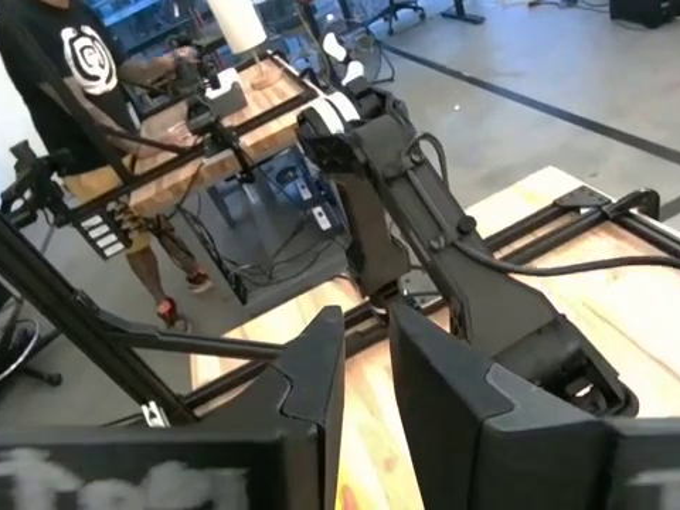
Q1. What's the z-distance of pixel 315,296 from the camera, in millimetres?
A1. 834

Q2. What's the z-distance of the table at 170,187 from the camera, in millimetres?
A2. 1520

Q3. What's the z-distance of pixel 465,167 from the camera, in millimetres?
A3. 2525

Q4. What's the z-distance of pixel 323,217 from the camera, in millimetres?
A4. 2275

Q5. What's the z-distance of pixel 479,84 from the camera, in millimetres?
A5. 3275

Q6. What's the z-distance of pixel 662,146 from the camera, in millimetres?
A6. 2089

